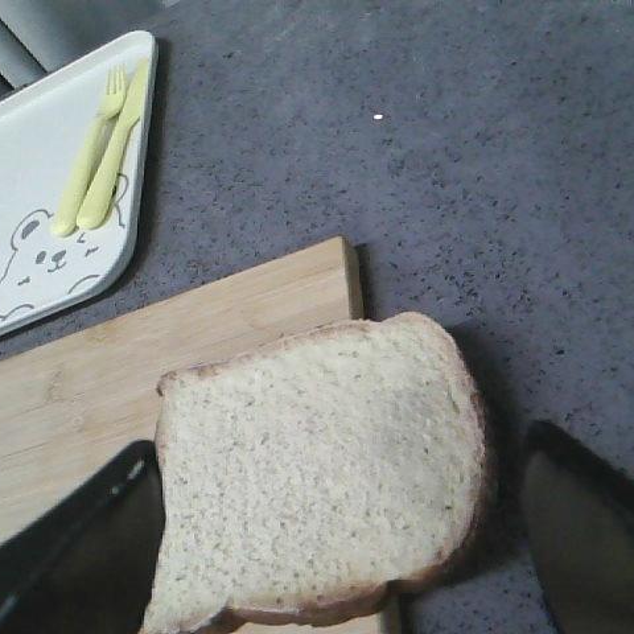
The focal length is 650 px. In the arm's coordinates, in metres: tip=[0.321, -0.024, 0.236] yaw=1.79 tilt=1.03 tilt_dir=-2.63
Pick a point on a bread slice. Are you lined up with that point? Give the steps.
Bread slice: at (325, 458)
Where the gripper would land, going straight down: (526, 604)
Gap right in the image ≈ -0.056 m
Gap up in the image ≈ 0.047 m
Image right, in the arm's axes = (cos(yaw), sin(yaw)) = (cos(1.79), sin(1.79)) = (-0.217, 0.976)
Image up, in the arm's axes = (-sin(yaw), cos(yaw)) = (-0.976, -0.217)
Move = gap right * image right + gap up * image up = -0.056 * (-0.217, 0.976) + 0.047 * (-0.976, -0.217) = (-0.034, -0.065) m
Goal = tip + move = (0.321, -0.024) + (-0.034, -0.065) = (0.287, -0.089) m
Distance to move = sqrt((-0.034)^2 + (-0.065)^2) = 0.073 m
Lined up (within 0.02 m)? 0.073 >= 0.02, so no
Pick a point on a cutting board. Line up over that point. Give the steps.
Cutting board: at (19, 429)
Where the gripper would land, going straight down: (526, 604)
Gap right in the image ≈ -0.244 m
Gap up in the image ≈ 0.101 m
Image right, in the arm's axes = (cos(yaw), sin(yaw)) = (cos(1.79), sin(1.79)) = (-0.217, 0.976)
Image up, in the arm's axes = (-sin(yaw), cos(yaw)) = (-0.976, -0.217)
Move = gap right * image right + gap up * image up = -0.244 * (-0.217, 0.976) + 0.101 * (-0.976, -0.217) = (-0.046, -0.260) m
Goal = tip + move = (0.321, -0.024) + (-0.046, -0.260) = (0.275, -0.284) m
Distance to move = sqrt((-0.046)^2 + (-0.260)^2) = 0.264 m
Lined up already (within 0.02 m)? 0.264 >= 0.02, so no
